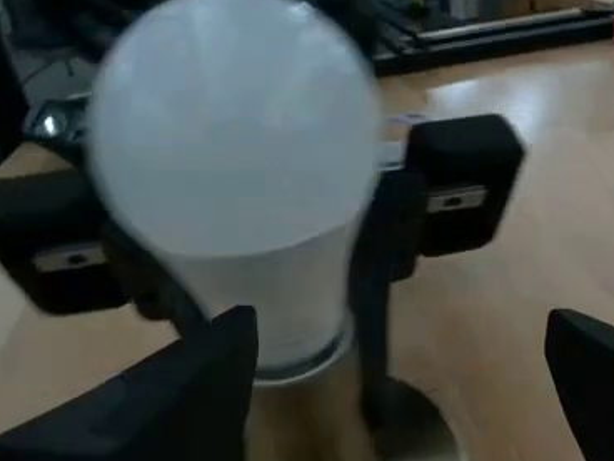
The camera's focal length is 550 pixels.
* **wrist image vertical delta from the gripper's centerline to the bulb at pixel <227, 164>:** 3.2 centimetres up
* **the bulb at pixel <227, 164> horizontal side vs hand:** left
